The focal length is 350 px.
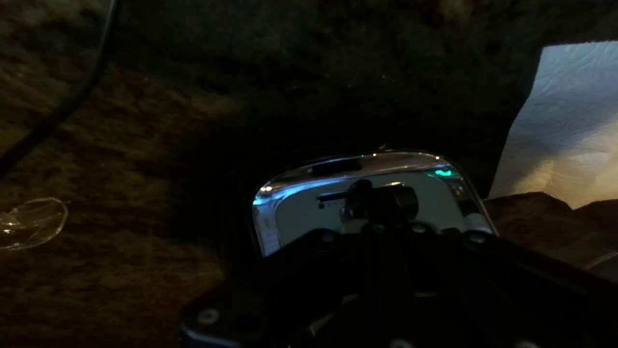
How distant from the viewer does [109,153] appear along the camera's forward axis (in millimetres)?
215

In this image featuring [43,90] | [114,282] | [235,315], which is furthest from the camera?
[114,282]

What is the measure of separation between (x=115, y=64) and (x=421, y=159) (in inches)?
7.00

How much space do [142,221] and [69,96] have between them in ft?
0.369

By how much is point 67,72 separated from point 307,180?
133mm

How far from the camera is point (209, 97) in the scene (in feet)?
0.666

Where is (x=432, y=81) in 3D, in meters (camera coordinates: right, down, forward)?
(0.080, -0.062, 0.234)

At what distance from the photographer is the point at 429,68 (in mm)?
225

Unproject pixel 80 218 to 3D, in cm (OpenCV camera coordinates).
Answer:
(-16.2, 3.1, 25.0)

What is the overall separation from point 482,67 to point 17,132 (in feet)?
0.917

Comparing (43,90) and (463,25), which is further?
(463,25)

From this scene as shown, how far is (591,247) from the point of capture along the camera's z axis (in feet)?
1.794

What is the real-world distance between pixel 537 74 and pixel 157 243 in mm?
313

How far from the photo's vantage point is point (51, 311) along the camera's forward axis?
1.070ft

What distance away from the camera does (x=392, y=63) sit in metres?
0.215

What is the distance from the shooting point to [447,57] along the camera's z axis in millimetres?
222

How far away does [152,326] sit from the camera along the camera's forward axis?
39.5 centimetres

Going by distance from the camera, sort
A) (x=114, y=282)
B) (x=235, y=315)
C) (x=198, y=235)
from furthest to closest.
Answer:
(x=114, y=282)
(x=198, y=235)
(x=235, y=315)

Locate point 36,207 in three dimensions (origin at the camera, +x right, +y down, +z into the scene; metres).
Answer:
(-0.177, 0.021, 0.229)

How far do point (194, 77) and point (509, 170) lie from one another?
11.18 inches

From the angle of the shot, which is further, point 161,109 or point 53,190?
point 53,190

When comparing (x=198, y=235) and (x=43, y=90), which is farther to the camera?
(x=198, y=235)

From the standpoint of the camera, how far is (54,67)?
17.2cm
